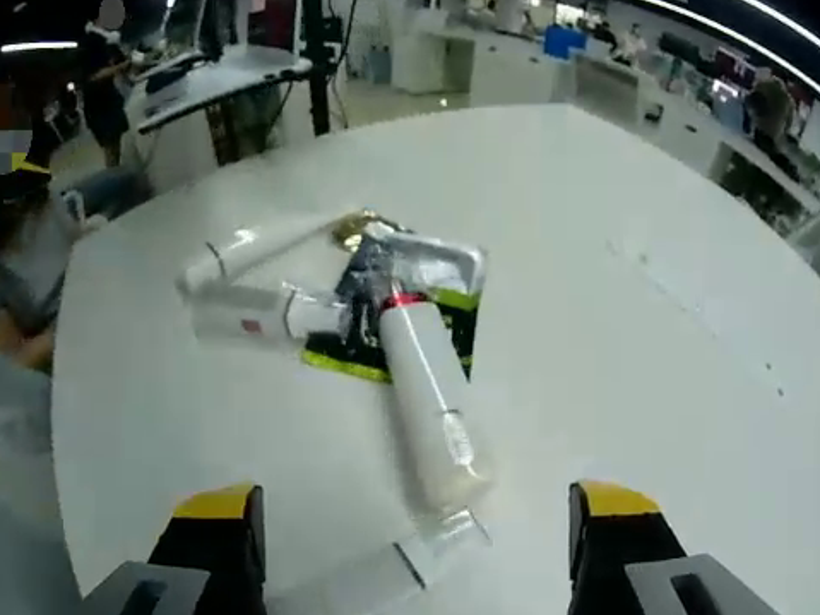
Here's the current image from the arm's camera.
Measured across, the white tube @ [425, 365] comes to 38 mm.
The white tube @ [425, 365] lies at roughly 203 mm from the camera.
